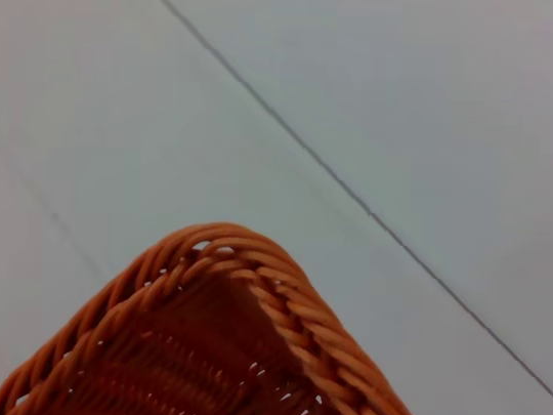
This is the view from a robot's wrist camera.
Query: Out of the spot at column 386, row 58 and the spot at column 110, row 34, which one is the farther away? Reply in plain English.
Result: The spot at column 110, row 34 sits farther back.
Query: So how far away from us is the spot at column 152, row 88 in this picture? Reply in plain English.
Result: I'd estimate 50.0 centimeters.
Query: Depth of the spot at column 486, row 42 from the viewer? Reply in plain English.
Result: The camera is 42.5 centimeters from the spot at column 486, row 42.
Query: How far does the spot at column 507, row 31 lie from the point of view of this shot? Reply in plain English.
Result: Its depth is about 42.2 centimeters.
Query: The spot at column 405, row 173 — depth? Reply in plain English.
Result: Around 42.4 centimeters.
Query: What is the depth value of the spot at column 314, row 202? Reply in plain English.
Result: Depth: 43.9 centimeters.
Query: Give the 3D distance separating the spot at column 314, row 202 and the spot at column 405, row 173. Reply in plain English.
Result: Just about 6.5 centimeters.
